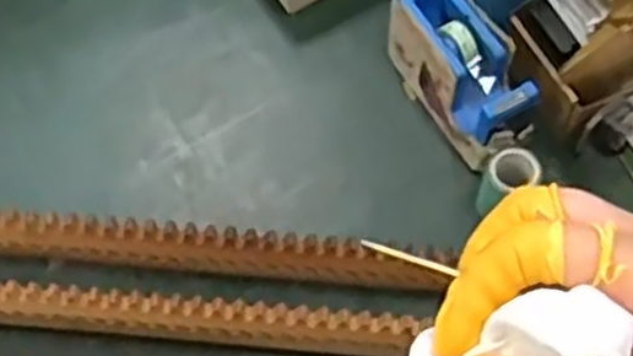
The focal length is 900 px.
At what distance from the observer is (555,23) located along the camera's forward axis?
69.9 centimetres

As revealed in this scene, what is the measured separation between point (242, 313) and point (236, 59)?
247 mm

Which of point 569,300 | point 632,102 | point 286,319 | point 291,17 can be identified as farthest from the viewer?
point 291,17

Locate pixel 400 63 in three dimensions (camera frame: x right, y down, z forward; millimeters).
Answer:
(68, -93, 728)

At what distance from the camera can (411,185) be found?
0.713 metres

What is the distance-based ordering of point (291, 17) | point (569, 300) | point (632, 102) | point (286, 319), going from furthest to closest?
1. point (291, 17)
2. point (632, 102)
3. point (286, 319)
4. point (569, 300)

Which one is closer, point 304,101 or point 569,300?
point 569,300

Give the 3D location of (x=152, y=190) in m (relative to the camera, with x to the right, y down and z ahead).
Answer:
(-0.127, 0.010, 0.703)

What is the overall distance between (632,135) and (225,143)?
1.077 feet

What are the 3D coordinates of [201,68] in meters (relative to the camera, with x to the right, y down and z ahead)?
(-0.095, -0.091, 0.748)

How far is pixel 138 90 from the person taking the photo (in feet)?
2.446

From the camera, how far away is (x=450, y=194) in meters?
0.701

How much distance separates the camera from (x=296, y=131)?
29.16 inches

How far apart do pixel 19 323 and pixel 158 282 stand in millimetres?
104

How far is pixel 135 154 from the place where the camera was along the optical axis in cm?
71.9

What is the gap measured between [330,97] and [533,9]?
0.587 ft

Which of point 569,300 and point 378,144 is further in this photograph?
point 378,144

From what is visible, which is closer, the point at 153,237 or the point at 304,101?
the point at 153,237

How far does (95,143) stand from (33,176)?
2.13 inches

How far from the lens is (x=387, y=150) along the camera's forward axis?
736mm

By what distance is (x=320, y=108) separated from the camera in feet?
2.465

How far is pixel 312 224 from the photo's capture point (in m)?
0.711

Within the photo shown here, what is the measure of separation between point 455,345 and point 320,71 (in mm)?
513
